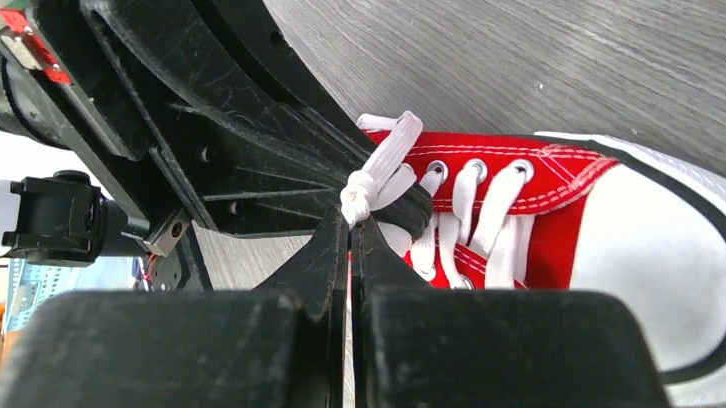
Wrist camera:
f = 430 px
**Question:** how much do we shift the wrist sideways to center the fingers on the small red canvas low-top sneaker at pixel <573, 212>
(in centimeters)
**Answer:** Right: 7 centimeters

